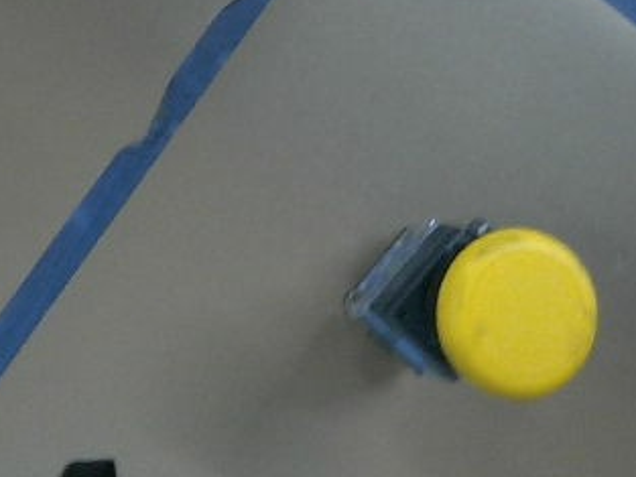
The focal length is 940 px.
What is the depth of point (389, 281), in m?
0.26
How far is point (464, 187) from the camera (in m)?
0.30
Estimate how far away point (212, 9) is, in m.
0.28
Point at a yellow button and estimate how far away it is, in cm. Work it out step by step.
Position in the image: (517, 297)
Opposite edges: (517, 228), (517, 398)
Size in the image = 398 - 228 = 170 px
Physical size ~ 3.8 cm
Depth = focal length * physical size / size in the image = 940 * 3.8 / 170 = 21.0 cm
